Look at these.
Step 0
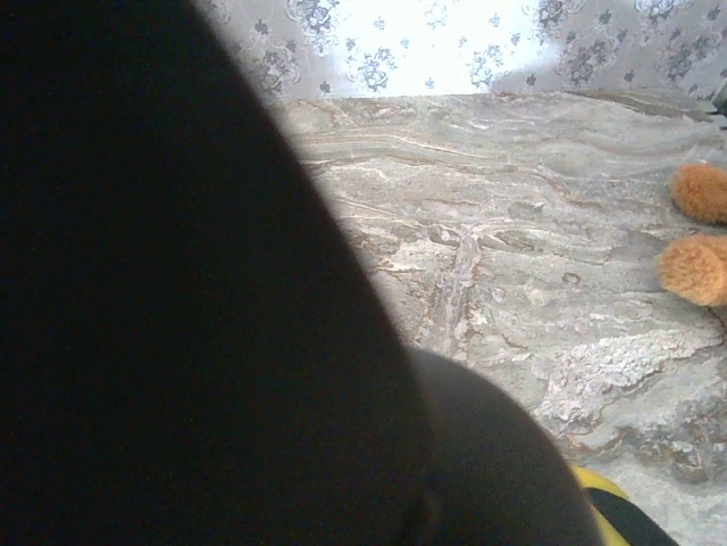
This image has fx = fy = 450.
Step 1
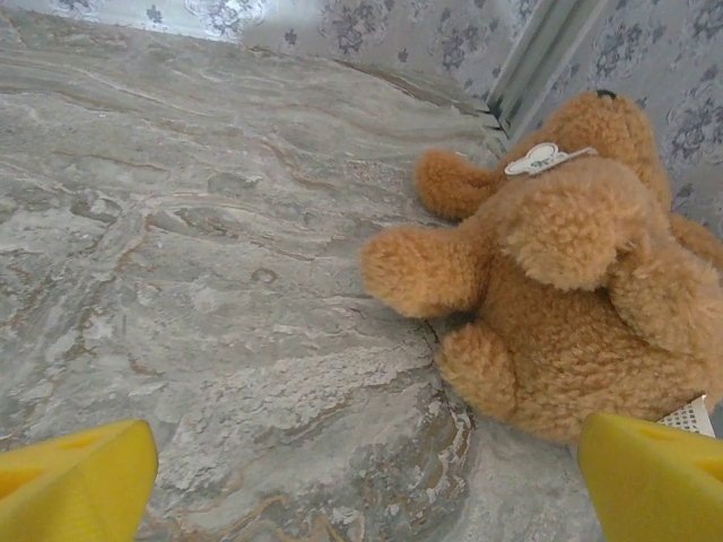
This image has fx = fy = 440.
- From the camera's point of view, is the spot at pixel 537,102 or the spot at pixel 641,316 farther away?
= spot at pixel 537,102
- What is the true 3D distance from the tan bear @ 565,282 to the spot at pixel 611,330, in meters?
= 0.032
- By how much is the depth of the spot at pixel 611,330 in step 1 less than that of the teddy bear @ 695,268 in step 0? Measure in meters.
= 0.107
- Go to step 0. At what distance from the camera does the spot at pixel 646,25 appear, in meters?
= 0.459
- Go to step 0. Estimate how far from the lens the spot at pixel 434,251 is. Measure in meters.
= 0.363
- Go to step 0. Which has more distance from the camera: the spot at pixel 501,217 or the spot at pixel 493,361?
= spot at pixel 501,217
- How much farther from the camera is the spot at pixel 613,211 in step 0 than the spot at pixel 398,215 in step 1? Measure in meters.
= 0.070
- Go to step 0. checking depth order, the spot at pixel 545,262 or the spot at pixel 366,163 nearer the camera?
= spot at pixel 545,262
